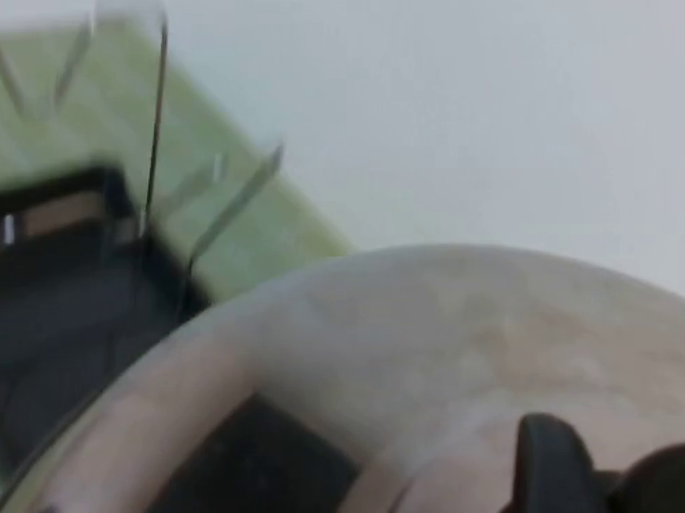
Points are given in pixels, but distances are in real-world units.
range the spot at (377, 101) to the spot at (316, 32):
0.071 m
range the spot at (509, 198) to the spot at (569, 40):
0.102 m
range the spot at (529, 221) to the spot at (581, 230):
0.035 m
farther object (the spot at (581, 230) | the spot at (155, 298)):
the spot at (155, 298)
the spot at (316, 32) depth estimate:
0.580 m
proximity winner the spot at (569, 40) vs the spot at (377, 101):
the spot at (569, 40)
